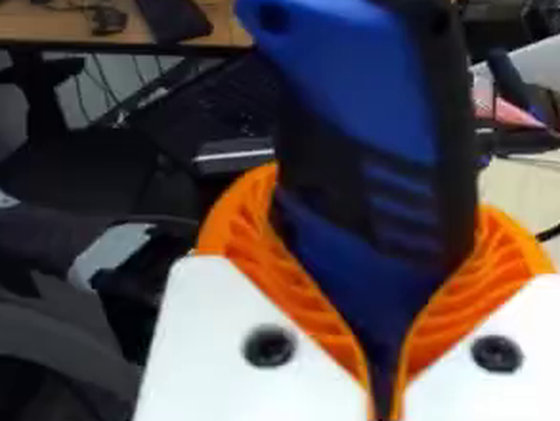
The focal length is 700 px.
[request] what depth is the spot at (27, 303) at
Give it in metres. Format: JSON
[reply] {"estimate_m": 0.494}
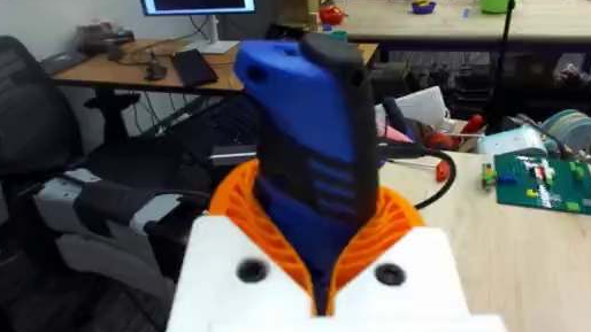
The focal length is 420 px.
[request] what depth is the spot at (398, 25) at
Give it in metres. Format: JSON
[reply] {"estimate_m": 2.203}
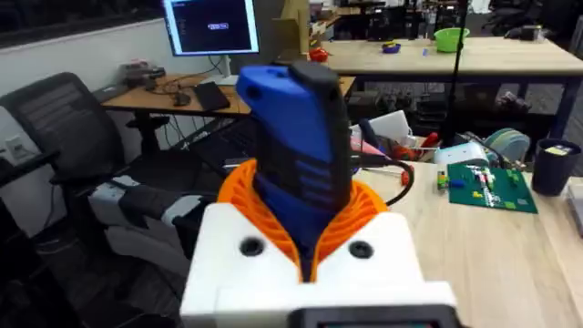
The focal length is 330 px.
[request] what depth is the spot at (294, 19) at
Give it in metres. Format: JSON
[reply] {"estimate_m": 2.256}
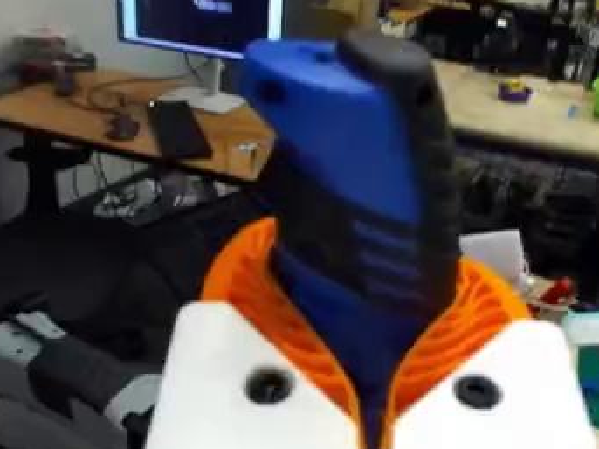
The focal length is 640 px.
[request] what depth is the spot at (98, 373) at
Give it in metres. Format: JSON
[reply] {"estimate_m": 0.533}
